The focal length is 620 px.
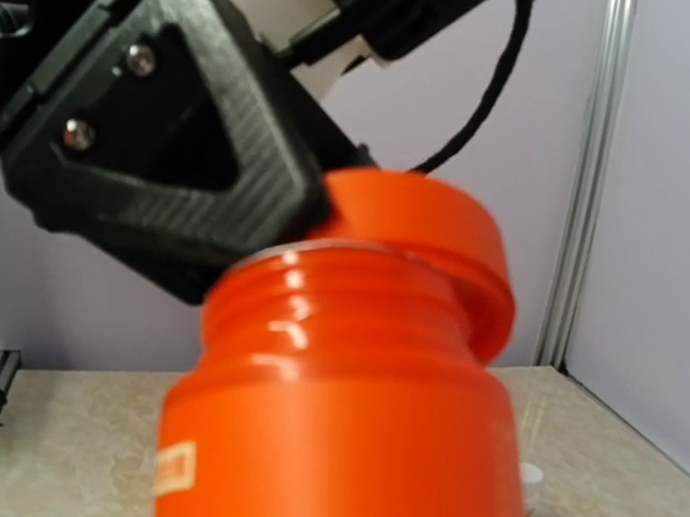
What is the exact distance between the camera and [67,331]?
0.709m

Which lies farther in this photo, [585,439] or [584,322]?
[584,322]

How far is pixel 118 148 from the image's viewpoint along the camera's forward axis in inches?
5.11

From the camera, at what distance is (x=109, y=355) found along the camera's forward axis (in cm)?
73.2

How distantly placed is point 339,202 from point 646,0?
0.844 metres

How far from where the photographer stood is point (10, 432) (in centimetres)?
54.0

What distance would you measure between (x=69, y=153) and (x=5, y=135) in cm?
3.0

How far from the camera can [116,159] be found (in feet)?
0.427

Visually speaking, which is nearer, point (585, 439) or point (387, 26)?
point (387, 26)

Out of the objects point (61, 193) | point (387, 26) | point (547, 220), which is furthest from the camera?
point (547, 220)

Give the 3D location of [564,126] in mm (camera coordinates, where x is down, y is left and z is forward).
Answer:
(-183, -305, 832)

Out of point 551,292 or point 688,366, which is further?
point 551,292

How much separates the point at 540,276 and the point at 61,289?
65.0cm

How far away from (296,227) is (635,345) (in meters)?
0.791

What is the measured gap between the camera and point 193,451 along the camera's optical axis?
0.069 m

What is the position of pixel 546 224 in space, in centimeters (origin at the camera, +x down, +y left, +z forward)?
(-4.9, -28.8, 87.0)

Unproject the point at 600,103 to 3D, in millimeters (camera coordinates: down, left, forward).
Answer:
(-215, -353, 818)

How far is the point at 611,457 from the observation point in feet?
2.097

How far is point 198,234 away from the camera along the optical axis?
0.323 ft

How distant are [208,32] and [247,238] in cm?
4.9

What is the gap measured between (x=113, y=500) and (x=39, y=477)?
73mm

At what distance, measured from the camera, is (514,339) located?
91.2 cm

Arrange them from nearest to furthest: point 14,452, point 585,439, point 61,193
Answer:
point 61,193 < point 14,452 < point 585,439
